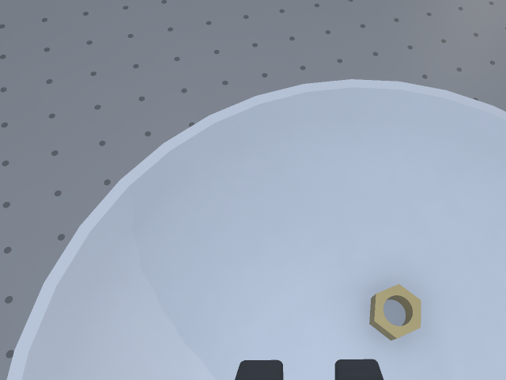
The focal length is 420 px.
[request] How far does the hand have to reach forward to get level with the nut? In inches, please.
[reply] 2.3 inches.
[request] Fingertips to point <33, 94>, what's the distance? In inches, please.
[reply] 6.8 inches.
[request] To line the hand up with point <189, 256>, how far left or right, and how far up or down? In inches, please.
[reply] 1.5 inches to the left, 0.6 inches up.
